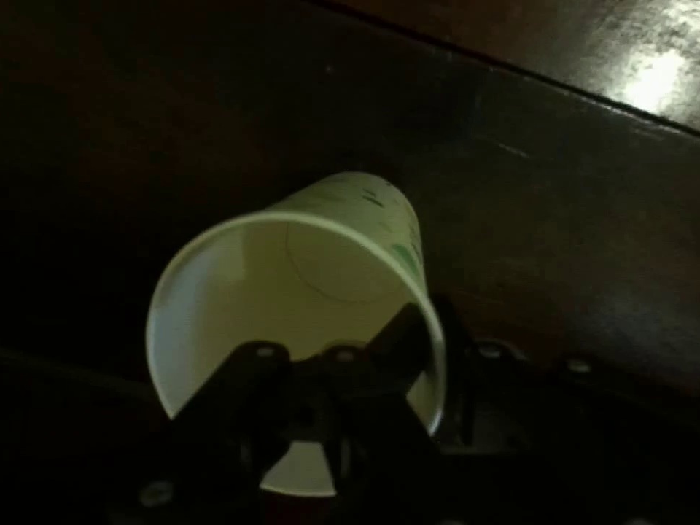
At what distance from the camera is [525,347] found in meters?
0.300

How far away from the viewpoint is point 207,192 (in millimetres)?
259

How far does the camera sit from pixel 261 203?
0.262 metres

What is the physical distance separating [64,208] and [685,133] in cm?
29.7

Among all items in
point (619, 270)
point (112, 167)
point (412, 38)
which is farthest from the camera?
point (619, 270)

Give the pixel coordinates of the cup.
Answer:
(287,281)

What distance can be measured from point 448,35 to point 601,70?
0.227 ft

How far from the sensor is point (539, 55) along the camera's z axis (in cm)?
23.6

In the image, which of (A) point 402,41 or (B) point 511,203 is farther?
(B) point 511,203

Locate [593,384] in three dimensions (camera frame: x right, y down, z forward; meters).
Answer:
(0.052, 0.026, 0.117)

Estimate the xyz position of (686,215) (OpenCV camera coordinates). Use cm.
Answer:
(16.4, -2.3, 26.9)

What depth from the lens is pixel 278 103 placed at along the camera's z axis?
24.2cm

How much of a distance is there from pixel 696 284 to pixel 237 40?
0.257m

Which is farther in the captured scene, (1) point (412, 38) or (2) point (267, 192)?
(2) point (267, 192)

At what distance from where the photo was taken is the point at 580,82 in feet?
0.790

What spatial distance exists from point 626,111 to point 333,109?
0.132 m

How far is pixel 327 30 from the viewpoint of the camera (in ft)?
0.754

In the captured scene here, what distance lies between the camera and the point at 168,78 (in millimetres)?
237
